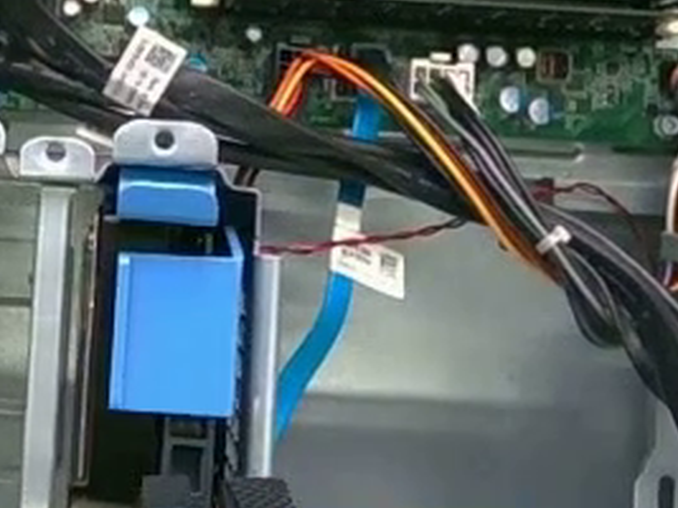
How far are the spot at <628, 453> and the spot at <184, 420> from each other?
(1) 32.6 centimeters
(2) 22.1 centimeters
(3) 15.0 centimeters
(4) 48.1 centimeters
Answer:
(2)
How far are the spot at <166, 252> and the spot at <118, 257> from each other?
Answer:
0.8 centimeters
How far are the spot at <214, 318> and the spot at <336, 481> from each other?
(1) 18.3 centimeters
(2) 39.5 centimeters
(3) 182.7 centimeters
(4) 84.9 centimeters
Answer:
(1)
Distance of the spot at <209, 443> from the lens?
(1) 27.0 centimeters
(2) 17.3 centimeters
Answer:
(2)
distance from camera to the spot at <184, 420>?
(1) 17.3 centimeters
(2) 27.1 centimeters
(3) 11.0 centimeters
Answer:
(1)
